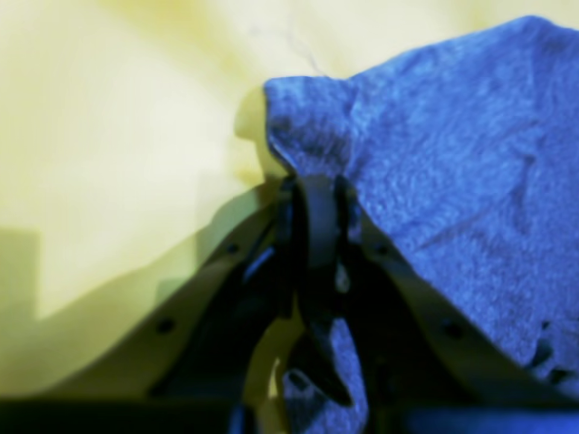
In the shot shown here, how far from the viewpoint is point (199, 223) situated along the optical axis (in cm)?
11.6

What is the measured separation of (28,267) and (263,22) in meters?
0.109

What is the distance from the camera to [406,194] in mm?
145

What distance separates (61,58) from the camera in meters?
0.096

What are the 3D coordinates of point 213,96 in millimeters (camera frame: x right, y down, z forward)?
(-26, -41, 115)

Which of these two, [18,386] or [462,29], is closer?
[18,386]

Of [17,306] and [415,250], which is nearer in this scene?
[17,306]

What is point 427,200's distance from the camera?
15.2 centimetres

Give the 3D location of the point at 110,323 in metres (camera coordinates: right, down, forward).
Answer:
(-0.055, 0.033, 0.106)

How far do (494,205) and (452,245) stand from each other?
41 millimetres

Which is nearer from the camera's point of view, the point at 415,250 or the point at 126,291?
the point at 126,291

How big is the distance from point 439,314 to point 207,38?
10.9 cm

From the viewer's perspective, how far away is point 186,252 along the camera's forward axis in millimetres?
115

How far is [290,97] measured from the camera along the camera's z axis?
0.117 meters

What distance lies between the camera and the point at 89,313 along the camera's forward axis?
10.3 cm

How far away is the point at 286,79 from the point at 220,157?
0.037 meters

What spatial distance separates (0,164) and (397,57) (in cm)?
15.1

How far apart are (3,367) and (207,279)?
0.069 meters

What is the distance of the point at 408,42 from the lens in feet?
0.499

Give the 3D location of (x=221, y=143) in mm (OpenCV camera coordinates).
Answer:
(-24, -26, 117)

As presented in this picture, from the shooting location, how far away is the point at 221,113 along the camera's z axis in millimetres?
117
